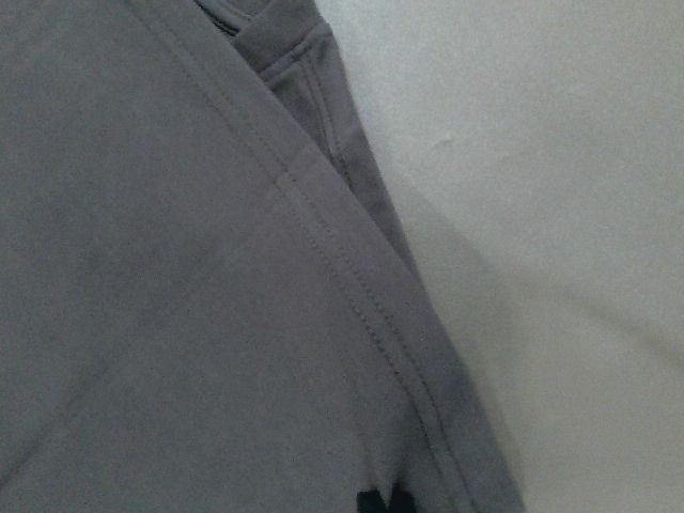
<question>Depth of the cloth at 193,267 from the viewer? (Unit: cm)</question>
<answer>19</answer>
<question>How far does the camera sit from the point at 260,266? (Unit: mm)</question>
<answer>182</answer>
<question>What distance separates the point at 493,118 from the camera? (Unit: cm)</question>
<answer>17</answer>
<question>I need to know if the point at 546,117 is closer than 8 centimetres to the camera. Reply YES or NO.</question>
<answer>NO.</answer>
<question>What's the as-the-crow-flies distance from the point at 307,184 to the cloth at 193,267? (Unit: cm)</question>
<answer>5</answer>
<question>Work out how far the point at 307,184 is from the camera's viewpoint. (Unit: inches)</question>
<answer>7</answer>
